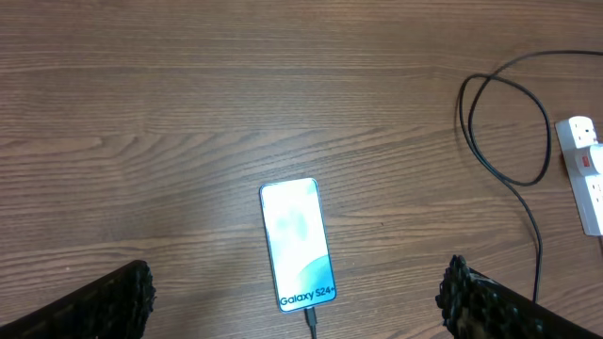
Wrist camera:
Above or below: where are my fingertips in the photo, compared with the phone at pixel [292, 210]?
In the photo, the fingertips are below the phone at pixel [292, 210].
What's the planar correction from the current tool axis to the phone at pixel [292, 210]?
In the end effector's frame, pointing the fingers straight at the phone at pixel [292, 210] calls for a shift of 1.2 cm left and 14.6 cm down.
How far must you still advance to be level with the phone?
Ignoring sideways offset, the phone is ahead of the fingertips along the tool axis by 25.8 cm.
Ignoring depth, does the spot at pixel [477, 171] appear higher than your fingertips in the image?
Yes.
